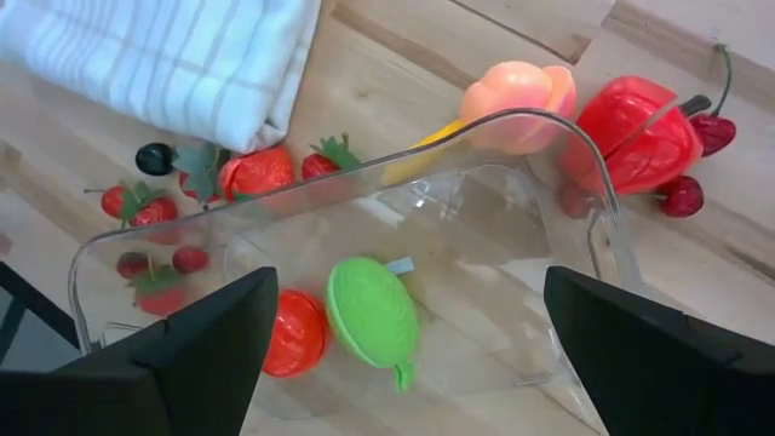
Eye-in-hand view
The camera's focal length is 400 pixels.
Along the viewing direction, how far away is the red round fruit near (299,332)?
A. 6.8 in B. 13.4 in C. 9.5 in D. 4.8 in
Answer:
C. 9.5 in
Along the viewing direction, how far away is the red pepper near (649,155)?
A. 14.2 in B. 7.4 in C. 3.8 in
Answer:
B. 7.4 in
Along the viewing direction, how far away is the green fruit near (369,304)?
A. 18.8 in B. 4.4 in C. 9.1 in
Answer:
C. 9.1 in
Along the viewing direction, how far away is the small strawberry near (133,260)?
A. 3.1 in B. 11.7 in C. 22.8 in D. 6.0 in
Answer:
B. 11.7 in
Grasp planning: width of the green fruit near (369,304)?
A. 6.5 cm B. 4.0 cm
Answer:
A. 6.5 cm
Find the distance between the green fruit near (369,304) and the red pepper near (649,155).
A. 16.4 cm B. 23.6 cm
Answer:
A. 16.4 cm
